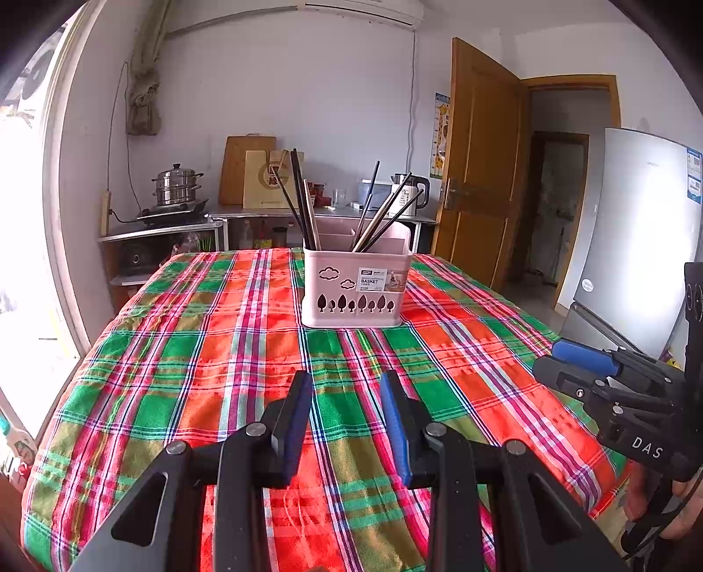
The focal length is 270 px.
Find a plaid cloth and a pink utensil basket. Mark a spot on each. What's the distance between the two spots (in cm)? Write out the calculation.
Plaid cloth: at (211, 342), depth ≈ 31.1 cm
Pink utensil basket: at (350, 288), depth ≈ 36.2 cm
Difference in the image plane ≈ 19.0 cm
Depth difference = 36.2 - 31.1 = 5.1 cm
Distance = √(difference in the image plane² + depth difference²) = √(19.0² + 5.1²) = 19.7 cm
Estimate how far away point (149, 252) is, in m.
1.15
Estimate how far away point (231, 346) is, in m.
0.31
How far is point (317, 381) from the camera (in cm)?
27.9
